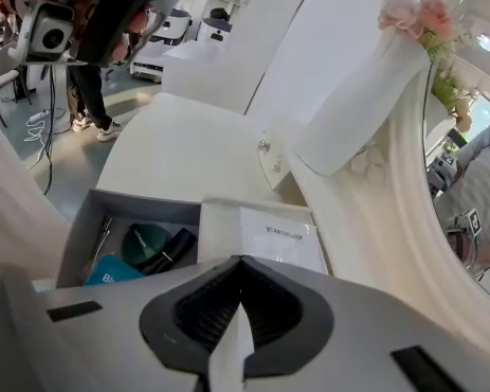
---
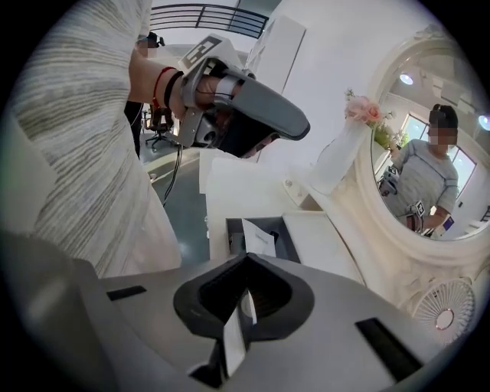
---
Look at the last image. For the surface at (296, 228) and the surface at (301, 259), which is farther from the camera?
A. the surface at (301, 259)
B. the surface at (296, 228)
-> B
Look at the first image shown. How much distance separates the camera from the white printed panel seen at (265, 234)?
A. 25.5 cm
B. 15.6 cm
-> B
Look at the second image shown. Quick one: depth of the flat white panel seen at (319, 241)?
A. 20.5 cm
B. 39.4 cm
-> A
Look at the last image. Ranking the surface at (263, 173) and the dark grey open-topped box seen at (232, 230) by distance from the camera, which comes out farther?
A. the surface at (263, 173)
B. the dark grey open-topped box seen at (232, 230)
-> A
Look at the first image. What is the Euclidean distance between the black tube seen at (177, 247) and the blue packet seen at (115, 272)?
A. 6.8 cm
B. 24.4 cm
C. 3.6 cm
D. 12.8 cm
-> A
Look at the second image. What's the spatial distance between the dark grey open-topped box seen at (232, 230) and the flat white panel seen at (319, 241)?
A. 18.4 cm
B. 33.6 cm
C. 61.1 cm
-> A
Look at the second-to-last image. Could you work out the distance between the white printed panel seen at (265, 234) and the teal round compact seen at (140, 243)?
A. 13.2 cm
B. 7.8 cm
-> A
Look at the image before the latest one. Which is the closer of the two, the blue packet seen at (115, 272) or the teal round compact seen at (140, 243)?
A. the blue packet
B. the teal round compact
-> A
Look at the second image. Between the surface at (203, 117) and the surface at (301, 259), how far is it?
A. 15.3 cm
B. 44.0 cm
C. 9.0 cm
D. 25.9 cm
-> D
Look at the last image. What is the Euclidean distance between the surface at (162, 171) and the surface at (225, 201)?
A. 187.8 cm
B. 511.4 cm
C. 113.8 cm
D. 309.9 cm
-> A
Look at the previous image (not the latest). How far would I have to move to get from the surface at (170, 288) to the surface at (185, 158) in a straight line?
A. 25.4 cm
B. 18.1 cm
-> A
